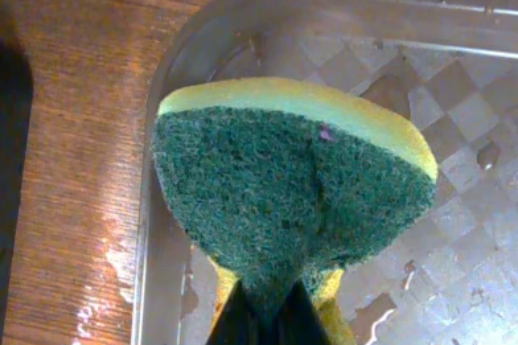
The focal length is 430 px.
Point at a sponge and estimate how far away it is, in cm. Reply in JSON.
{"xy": [296, 168], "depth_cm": 7.7}
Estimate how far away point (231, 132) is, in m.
0.08
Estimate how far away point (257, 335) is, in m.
0.08
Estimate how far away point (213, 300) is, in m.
0.17
